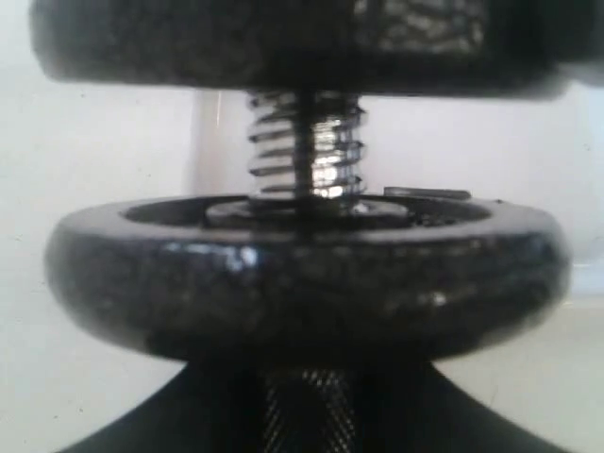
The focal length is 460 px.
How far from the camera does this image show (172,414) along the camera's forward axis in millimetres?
70

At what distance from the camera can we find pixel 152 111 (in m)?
0.210

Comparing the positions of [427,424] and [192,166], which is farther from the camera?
[192,166]

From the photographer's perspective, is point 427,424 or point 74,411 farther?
point 74,411

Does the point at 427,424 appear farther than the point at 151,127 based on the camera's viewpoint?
No

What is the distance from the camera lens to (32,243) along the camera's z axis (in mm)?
198

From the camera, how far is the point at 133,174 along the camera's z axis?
0.668 ft

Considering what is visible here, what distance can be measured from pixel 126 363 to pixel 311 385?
0.123 meters

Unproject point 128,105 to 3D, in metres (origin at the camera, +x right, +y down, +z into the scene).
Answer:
(-0.078, -0.045, 0.212)

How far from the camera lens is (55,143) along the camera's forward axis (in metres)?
0.208

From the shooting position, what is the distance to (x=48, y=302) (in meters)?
0.191

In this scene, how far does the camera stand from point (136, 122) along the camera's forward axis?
8.24 inches

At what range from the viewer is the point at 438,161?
20.0 centimetres

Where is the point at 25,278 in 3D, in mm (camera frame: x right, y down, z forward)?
(-114, 30, 194)

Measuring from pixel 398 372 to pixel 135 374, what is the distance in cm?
13.3

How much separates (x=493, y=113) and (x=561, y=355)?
103mm

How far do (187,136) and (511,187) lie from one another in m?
0.141

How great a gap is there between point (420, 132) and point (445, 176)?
0.073 ft

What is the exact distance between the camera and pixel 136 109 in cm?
21.1

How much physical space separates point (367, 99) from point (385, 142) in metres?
0.022

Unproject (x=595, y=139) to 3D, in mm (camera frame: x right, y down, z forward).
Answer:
(125, -28, 199)
